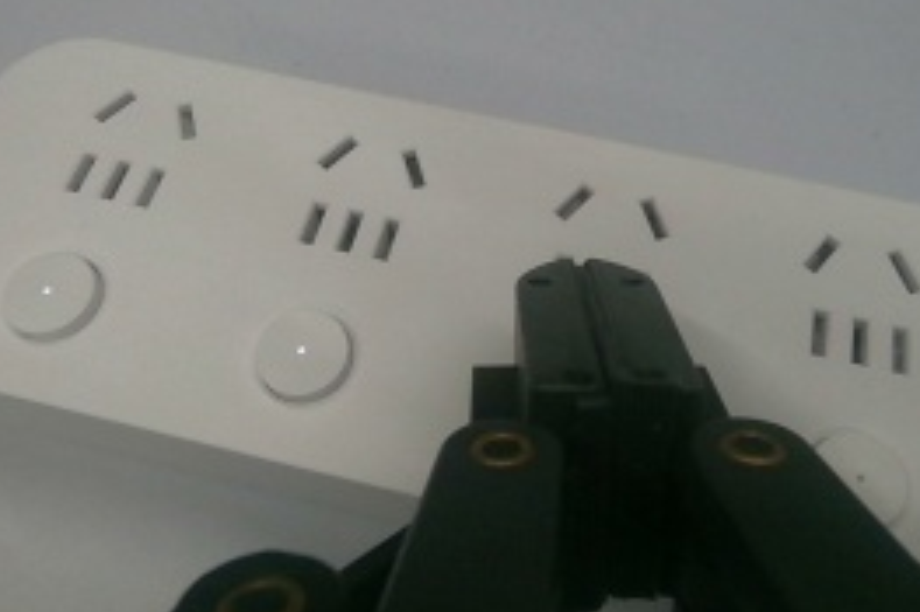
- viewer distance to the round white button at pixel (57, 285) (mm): 119
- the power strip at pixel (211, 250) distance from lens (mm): 124
